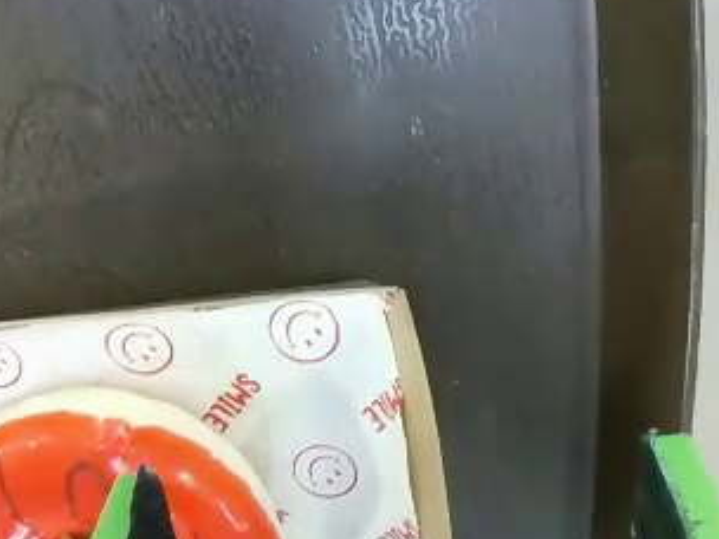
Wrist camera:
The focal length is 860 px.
closer to viewer pixel (x=717, y=334) vs pixel (x=36, y=464): pixel (x=36, y=464)
pixel (x=5, y=525) depth estimate: 18.8cm
dist pixel (x=717, y=334) to pixel (x=5, y=525): 40.1cm
pixel (x=36, y=464) to pixel (x=138, y=499) straight line: 6.6cm
depth of pixel (x=138, y=499): 13.3cm
